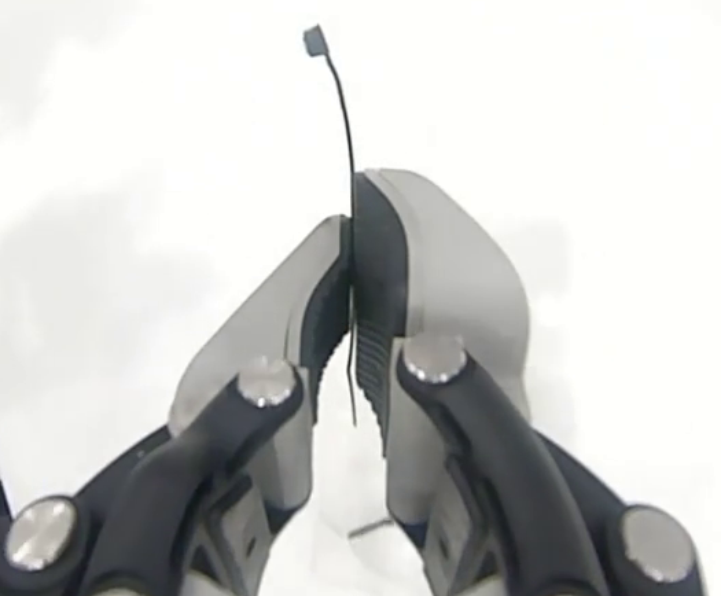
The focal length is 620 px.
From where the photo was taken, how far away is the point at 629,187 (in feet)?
0.889

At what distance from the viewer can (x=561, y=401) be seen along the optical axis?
11.24 inches

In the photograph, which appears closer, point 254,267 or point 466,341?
point 466,341

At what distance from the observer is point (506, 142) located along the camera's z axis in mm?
287

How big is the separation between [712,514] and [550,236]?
0.129m

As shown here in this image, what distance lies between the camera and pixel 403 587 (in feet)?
1.024

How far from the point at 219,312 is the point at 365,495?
0.397ft

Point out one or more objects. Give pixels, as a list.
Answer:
- thin black plastic zip tie (316, 41)

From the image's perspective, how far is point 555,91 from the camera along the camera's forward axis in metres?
0.278

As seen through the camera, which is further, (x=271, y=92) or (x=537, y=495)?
(x=271, y=92)

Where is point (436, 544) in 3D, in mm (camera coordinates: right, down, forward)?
(11, 34, 93)

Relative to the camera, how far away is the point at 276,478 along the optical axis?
9.0 cm

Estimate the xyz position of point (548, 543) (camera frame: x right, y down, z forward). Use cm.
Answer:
(2.0, 2.5, 6.9)

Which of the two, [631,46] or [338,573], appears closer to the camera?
[631,46]

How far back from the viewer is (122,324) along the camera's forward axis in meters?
0.358

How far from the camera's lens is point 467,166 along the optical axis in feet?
0.962

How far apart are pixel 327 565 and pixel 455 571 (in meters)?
0.258
